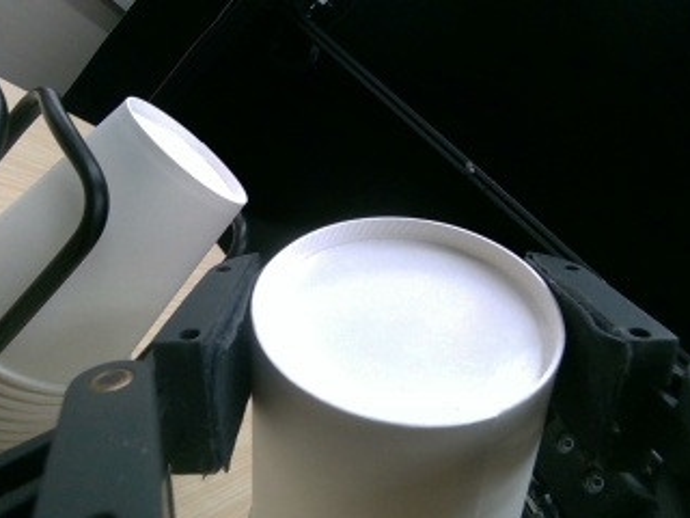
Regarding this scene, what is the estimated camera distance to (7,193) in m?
0.327

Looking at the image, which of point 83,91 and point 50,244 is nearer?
point 50,244

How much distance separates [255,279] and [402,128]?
3.881ft

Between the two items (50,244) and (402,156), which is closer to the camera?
(50,244)

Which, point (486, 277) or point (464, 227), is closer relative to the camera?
point (486, 277)

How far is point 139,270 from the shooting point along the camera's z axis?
0.159m

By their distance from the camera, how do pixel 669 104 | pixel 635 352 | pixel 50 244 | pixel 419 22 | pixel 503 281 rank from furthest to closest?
pixel 419 22, pixel 669 104, pixel 50 244, pixel 503 281, pixel 635 352

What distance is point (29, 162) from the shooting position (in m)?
0.380

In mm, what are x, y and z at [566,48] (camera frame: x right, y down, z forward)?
(521, -496, 1093)

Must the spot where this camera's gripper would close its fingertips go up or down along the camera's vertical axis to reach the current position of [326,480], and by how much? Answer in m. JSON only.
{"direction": "down", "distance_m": 0.028}

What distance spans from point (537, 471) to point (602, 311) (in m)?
0.151

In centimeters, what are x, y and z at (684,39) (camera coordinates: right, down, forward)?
(74.1, -47.7, 100.7)

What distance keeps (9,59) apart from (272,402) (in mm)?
1750

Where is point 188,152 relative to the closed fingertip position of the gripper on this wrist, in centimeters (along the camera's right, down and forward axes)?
(-6.7, -4.6, 5.6)

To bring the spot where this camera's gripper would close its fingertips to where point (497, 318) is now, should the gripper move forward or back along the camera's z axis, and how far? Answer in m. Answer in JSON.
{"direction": "back", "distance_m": 0.026}

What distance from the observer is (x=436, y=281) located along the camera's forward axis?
9.5 cm

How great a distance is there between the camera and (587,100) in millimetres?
1066

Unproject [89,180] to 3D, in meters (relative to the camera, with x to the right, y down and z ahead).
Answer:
(-0.072, -0.022, 0.132)

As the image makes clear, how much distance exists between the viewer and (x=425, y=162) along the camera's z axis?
1.182 metres

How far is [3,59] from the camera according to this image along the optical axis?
1.376 m

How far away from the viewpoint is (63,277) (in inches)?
5.36

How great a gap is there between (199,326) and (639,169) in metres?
1.175

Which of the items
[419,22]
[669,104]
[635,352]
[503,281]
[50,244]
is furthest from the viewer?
[419,22]

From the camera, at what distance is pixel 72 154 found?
13.3 centimetres

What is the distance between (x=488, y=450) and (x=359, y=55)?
4.452ft

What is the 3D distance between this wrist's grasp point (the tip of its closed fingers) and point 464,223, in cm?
105.6

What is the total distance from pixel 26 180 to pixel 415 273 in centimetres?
37.3
